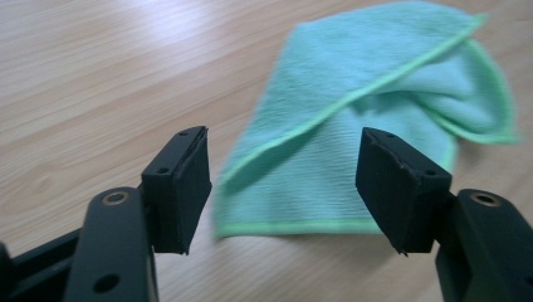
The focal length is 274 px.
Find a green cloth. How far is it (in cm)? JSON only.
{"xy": [351, 151], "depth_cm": 14.4}
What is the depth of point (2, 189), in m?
0.156
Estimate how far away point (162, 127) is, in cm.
18.3
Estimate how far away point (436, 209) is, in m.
0.074
